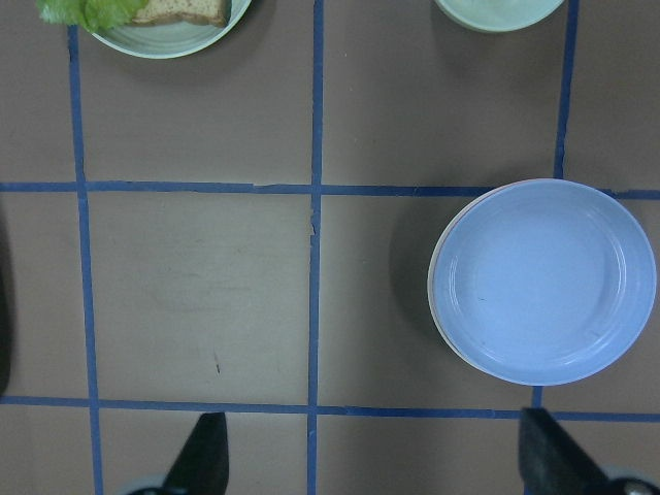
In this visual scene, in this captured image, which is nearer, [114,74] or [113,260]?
[114,74]

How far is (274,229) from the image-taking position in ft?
1.641

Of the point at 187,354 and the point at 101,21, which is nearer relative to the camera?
the point at 101,21

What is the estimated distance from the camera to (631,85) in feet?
1.532

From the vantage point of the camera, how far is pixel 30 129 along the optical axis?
1.612ft

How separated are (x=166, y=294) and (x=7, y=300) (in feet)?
0.578

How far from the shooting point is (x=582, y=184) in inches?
19.11

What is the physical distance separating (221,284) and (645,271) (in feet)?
1.388

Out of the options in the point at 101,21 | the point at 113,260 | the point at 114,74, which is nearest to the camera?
the point at 101,21

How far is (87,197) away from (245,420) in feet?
0.964

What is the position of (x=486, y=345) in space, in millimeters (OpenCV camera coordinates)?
(153, 103, 499)

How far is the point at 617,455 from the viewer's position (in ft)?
1.740

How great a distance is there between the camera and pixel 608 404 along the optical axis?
0.521 m

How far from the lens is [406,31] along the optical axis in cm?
46.4

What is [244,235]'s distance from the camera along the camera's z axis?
0.503 meters

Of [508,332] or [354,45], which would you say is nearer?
[354,45]

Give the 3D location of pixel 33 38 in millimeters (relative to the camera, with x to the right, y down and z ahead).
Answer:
(-301, -206, 474)

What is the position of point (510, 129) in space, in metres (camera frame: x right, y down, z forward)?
(0.171, -0.116, 0.478)

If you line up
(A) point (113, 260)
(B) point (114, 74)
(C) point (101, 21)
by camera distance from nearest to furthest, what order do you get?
(C) point (101, 21), (B) point (114, 74), (A) point (113, 260)

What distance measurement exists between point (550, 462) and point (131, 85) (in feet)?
1.620

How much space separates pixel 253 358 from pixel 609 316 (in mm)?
372

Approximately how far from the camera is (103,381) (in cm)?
53.6

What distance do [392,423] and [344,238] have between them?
213 mm
